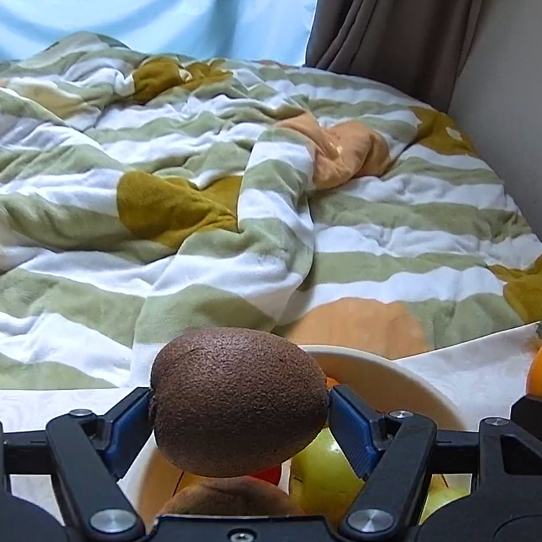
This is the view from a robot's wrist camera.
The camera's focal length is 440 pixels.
The width across the kiwi near column 240, row 400 works out to 5 cm.
In terms of distance to the camera, between the kiwi near column 240, row 400 and the green apple near column 324, row 485 the larger belongs to the green apple.
The real-world distance between the bowl near column 380, row 382 and the green apple near column 324, row 485 is approximately 8 cm.
